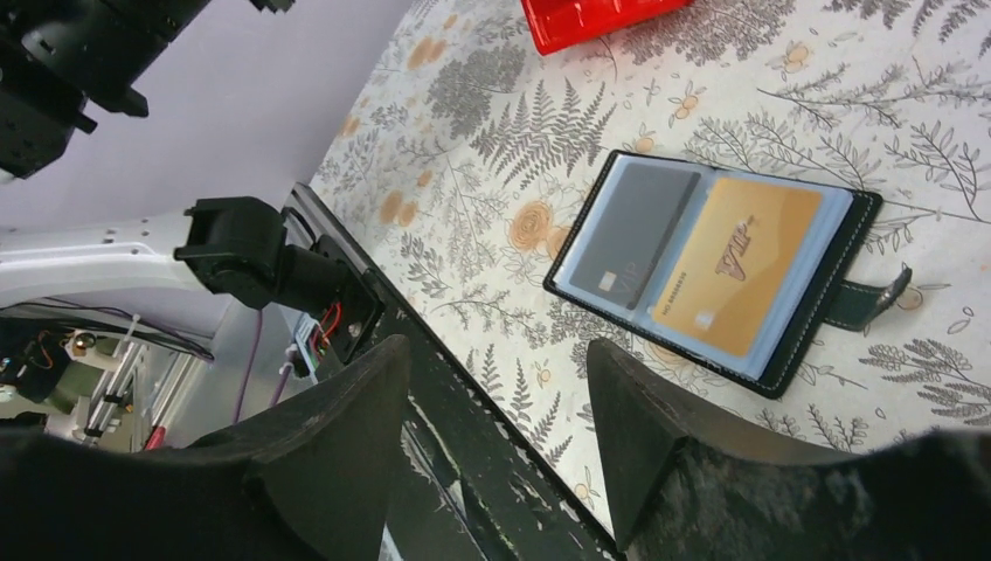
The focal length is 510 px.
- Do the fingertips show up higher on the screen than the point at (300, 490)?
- Yes.
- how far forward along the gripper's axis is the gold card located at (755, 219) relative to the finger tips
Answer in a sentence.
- Along the gripper's pointing direction, the gold card lies ahead of the fingertips by 4.1 in.
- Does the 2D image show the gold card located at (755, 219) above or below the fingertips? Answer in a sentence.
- The gold card located at (755, 219) appears above the fingertips in the 2D image.
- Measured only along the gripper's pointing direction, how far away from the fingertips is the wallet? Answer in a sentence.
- Measured along the approach axis, the fingertips are short of the wallet by 3.9 in.
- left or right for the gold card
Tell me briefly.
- The gold card is positioned to the gripper's right.
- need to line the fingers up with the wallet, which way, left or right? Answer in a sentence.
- To grasp the wallet, the jaws have to slide right.
